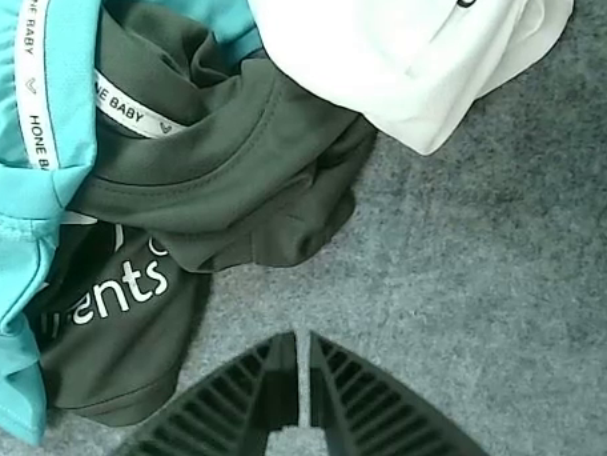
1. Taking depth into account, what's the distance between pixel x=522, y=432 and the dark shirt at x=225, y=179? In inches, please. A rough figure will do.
6
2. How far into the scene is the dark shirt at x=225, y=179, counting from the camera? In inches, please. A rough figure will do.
9
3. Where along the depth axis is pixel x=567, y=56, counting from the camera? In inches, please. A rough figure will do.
9
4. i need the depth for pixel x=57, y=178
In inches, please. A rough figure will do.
8
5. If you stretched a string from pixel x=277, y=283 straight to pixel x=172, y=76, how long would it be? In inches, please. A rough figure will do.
4
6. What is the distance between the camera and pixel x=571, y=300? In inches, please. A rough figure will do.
10
